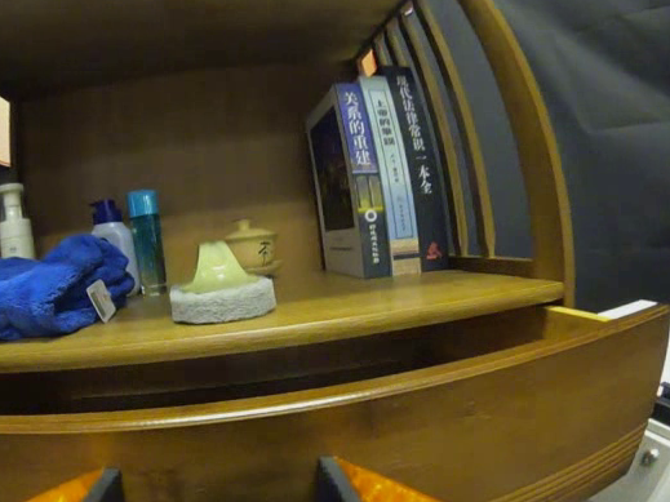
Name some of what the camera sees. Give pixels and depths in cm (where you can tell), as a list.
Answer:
- small lidded pot (253,247): 52.7 cm
- counter (386,303)
- drawer (231,456): 12.8 cm
- white pump bottle (13,222): 43.1 cm
- blue-capped bottle (112,230): 48.7 cm
- blue towel (18,298): 23.5 cm

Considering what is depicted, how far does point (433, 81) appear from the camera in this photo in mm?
467

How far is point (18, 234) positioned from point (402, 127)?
19.78 inches

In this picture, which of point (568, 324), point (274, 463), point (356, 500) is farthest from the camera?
point (568, 324)

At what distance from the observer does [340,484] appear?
0.116 meters

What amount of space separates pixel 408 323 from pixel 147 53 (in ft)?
1.790

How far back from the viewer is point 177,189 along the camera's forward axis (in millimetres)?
598

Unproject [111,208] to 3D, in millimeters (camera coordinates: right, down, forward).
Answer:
(-287, -72, 498)

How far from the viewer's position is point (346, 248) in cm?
52.0

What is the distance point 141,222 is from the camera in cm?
49.4

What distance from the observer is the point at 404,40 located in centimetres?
50.0

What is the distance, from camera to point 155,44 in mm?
492

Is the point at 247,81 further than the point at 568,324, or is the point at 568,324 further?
the point at 247,81

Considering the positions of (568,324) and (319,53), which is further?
(319,53)

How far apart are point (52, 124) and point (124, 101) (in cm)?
12.7

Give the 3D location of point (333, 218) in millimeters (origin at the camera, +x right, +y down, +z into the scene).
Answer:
(0, -49, 567)

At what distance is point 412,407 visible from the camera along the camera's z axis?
149 mm

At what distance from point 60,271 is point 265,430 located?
0.781 ft
